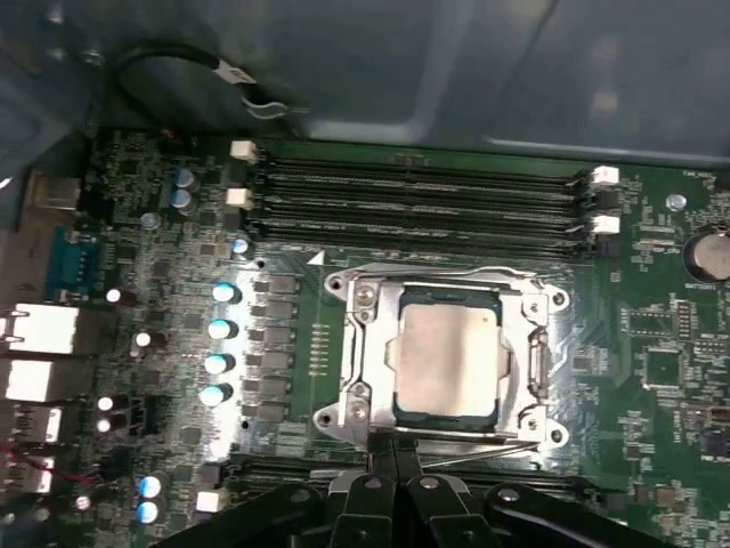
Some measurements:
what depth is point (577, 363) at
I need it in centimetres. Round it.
19

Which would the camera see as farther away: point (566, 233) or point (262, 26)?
point (566, 233)

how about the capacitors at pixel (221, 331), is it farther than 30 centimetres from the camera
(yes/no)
No.

